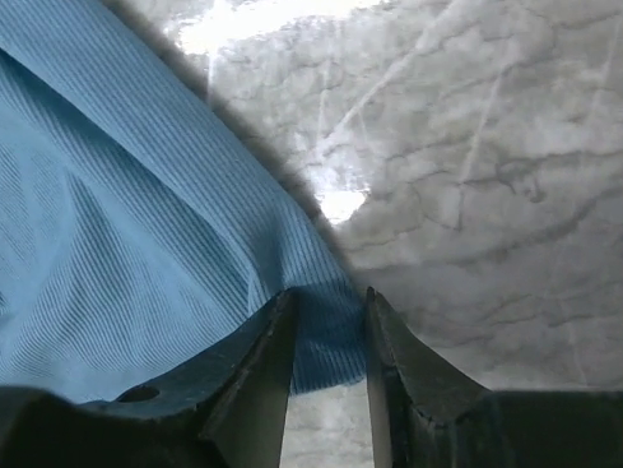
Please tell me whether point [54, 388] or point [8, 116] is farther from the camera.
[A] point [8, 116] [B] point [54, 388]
[B] point [54, 388]
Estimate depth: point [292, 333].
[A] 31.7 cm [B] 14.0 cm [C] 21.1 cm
[B] 14.0 cm
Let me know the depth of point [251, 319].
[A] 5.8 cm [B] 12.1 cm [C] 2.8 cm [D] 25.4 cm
[B] 12.1 cm
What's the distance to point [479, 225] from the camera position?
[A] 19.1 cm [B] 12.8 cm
[B] 12.8 cm
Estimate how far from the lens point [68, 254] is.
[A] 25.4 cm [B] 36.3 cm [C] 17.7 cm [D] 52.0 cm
[C] 17.7 cm
